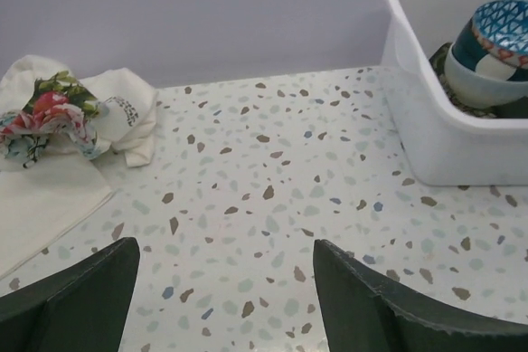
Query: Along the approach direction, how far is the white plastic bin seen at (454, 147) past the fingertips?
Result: 227 mm
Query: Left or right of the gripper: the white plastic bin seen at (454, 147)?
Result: Right
